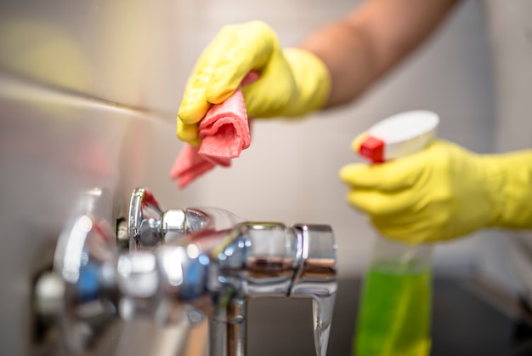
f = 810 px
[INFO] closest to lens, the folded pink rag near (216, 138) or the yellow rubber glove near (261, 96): the folded pink rag
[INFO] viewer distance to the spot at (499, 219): 1353 mm
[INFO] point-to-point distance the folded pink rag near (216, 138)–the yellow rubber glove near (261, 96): 214 mm
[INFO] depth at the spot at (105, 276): 651 mm
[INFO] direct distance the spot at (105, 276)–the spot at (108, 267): 8 mm
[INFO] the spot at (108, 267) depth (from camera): 655 mm
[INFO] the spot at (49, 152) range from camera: 693 mm
